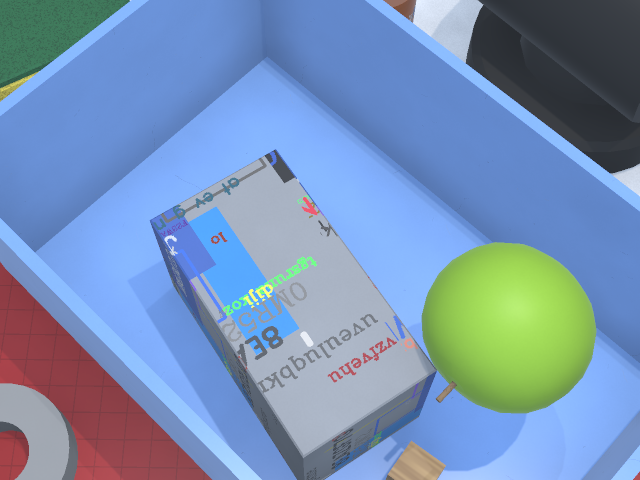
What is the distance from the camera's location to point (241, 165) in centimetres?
55.0

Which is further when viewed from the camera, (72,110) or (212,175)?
(212,175)

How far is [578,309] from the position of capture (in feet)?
1.261

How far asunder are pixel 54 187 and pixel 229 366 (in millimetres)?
130

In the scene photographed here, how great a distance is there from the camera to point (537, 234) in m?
0.488

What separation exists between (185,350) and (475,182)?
17.3 centimetres

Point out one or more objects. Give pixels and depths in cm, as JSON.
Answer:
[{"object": "box", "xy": [293, 317], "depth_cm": 42.5}]

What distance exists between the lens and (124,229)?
53.3cm

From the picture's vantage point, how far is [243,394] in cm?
49.0

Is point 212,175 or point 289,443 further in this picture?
point 212,175

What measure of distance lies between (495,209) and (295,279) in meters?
0.128

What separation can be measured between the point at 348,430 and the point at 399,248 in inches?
5.71

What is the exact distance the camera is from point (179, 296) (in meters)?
0.517

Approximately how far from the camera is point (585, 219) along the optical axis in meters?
0.444

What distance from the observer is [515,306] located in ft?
1.234

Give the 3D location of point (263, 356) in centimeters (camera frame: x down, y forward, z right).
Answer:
(5.0, 41.7, -2.4)

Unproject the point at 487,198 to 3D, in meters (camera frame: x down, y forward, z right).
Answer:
(-0.021, 0.500, 0.086)

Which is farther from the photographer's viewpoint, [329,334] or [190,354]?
[190,354]
